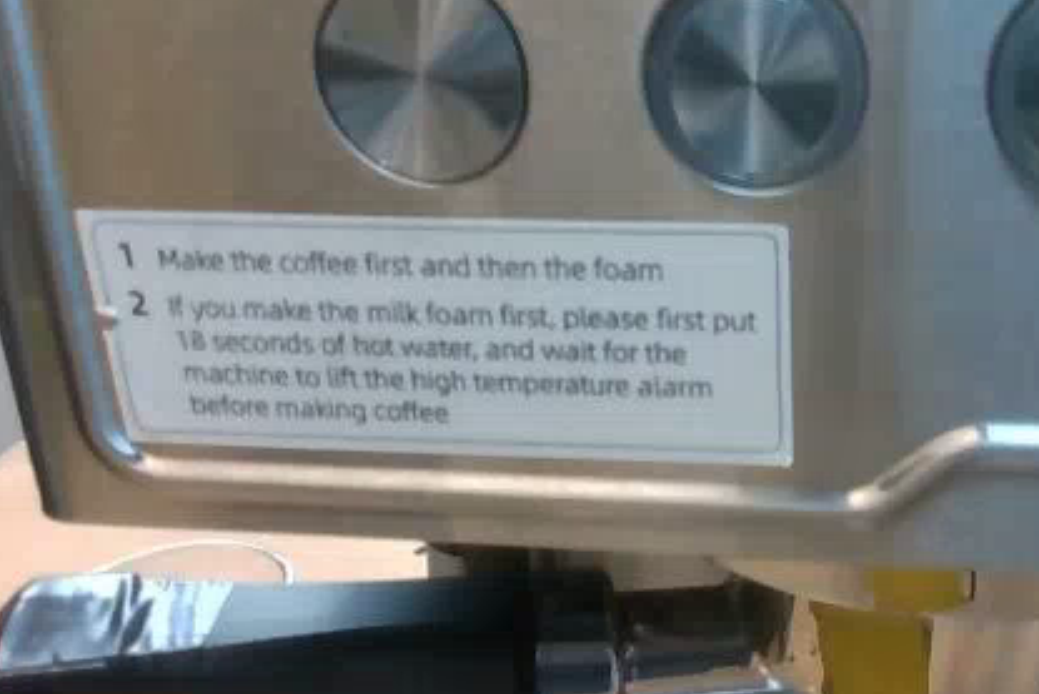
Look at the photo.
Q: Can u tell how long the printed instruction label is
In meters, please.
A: 0.070 m
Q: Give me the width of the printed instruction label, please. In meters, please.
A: 0.025 m
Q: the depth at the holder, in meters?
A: 0.207 m
